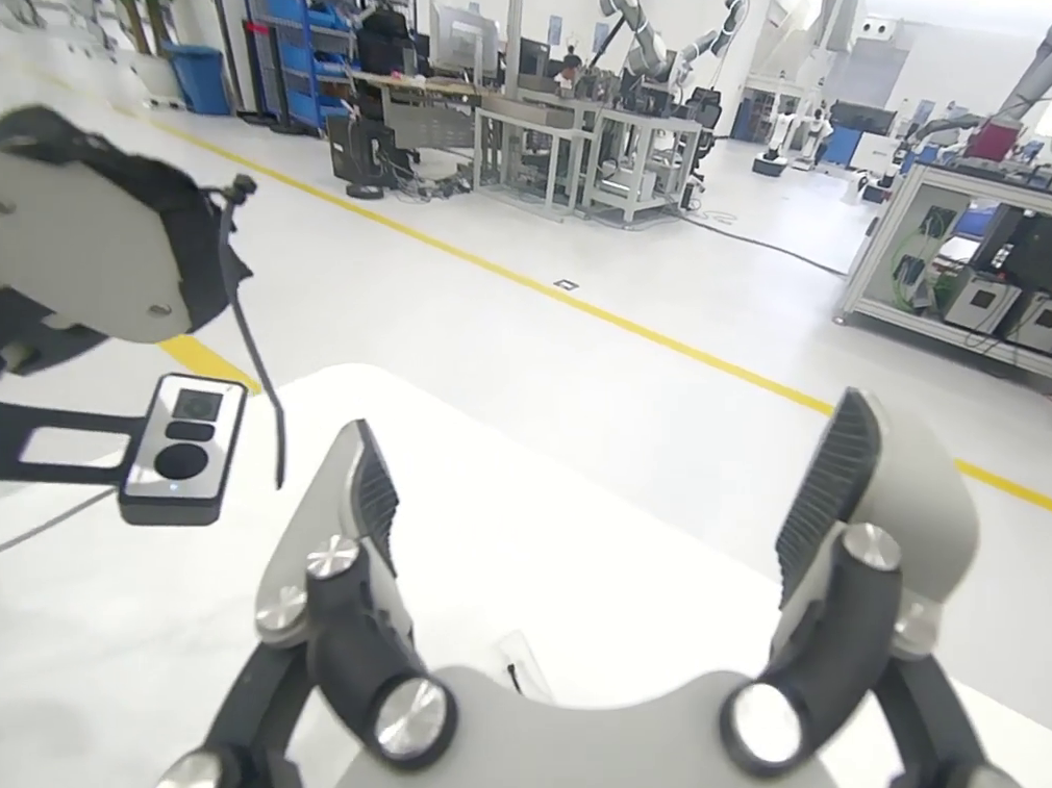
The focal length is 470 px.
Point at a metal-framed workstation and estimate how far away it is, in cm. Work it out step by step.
Position in the image: (1046, 300)
Edges: (998, 360), (1051, 192)
Apparent span = √((1051 - 998)² + (360 - 192)²) = 176 px
Actual span ≈ 85.6 cm
Distance from the camera = focal length · actual span / apparent span = 470 · 85.6 / 176 = 228.6 cm
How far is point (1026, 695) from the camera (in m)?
1.125
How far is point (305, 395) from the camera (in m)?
0.545
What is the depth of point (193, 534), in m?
0.375
